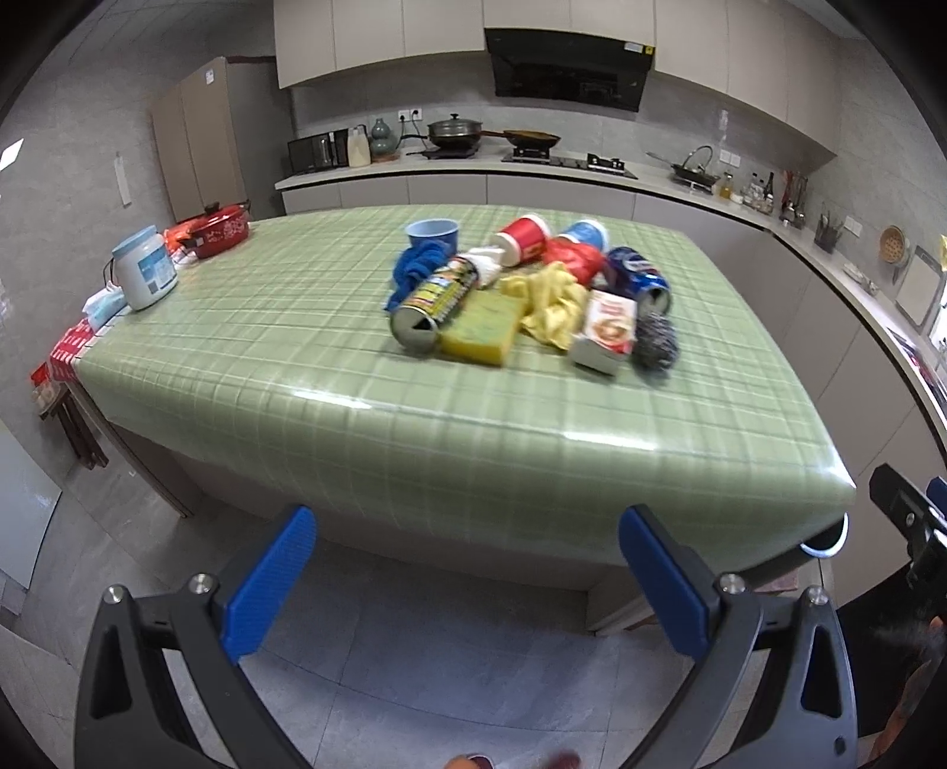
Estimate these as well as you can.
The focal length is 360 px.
In the camera's frame, moving the blue cloth at [415, 262] to where the yellow cloth at [554, 294] is takes 16 cm to the right, 6 cm down and 7 cm back.
the yellow sponge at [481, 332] is the destination; in depth from the camera, the blue plastic cup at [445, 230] goes closer
